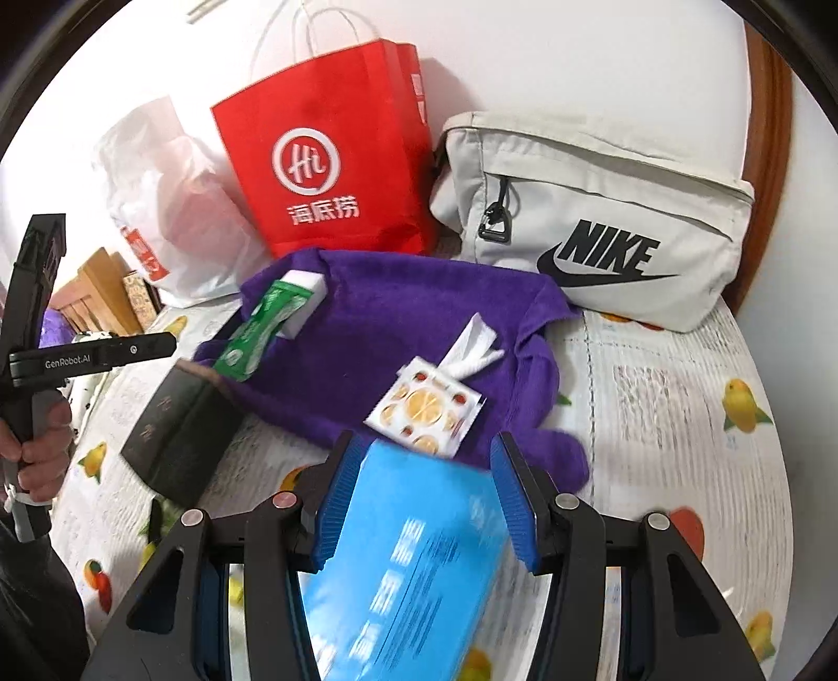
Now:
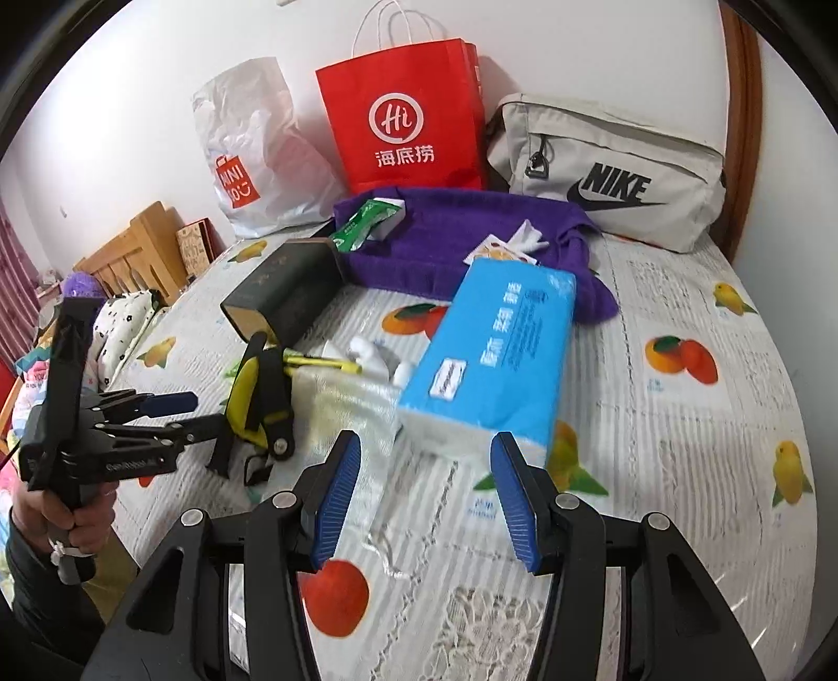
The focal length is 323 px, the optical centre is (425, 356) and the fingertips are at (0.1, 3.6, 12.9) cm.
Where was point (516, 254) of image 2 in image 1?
[449, 391]
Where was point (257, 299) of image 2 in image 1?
[143, 462]
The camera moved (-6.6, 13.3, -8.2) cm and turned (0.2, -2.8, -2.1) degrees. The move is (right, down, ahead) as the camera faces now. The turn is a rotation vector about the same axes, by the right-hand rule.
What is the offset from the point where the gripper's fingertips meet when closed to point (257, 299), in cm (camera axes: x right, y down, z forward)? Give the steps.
Match in image 1: (143, 462)
Lens distortion: too large to triangulate
Estimated depth ~ 26.4 cm
Right of the camera ~ -15.5 cm
Down from the camera ~ -5.2 cm
From the fingertips = (right, down, depth) - fingertips = (-15.5, -5.2, 26.4) - (0.1, 3.6, 12.9) = (-15.6, -8.8, 13.5) cm
Between the fingers? no
